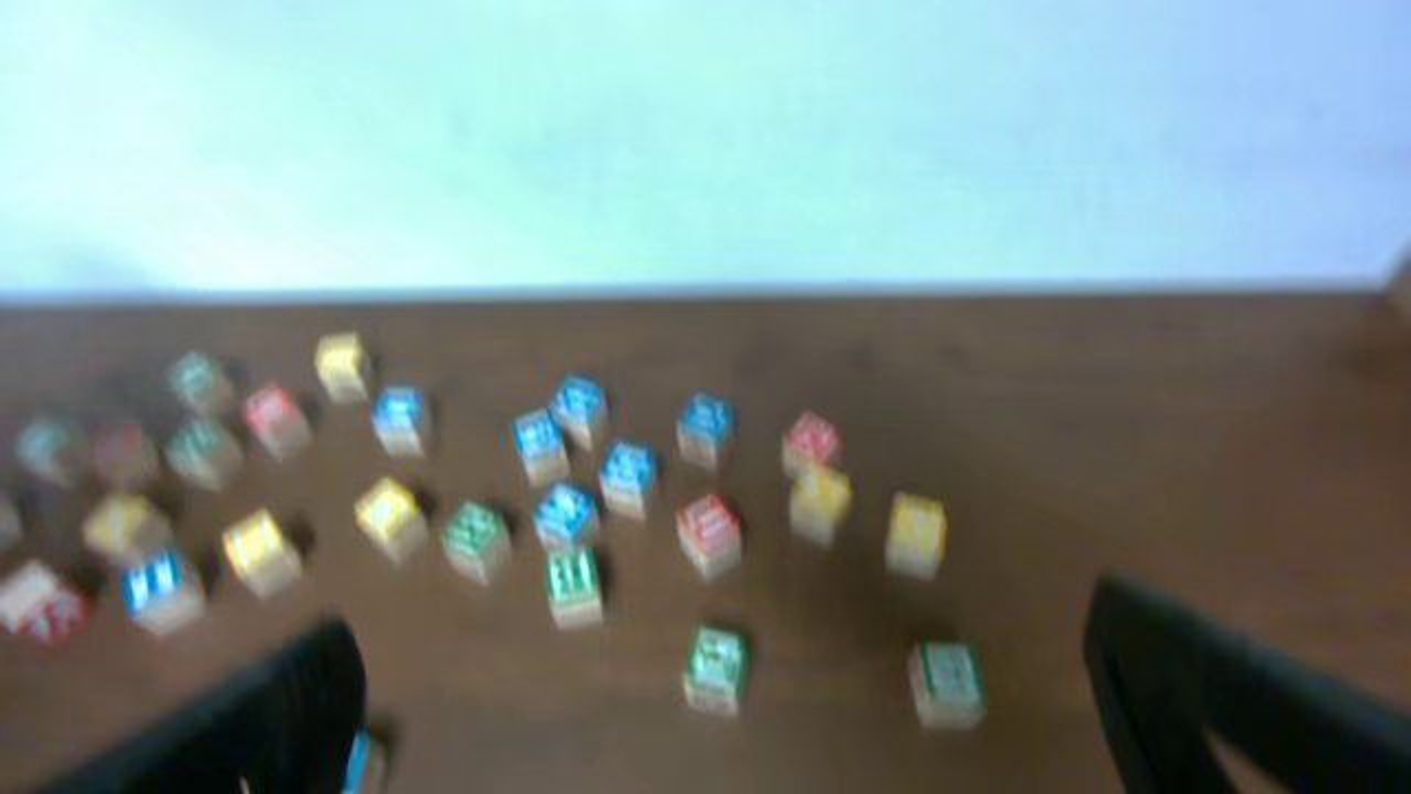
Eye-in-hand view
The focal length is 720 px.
* **the cube @ (949, 684) width estimate:** 37 millimetres
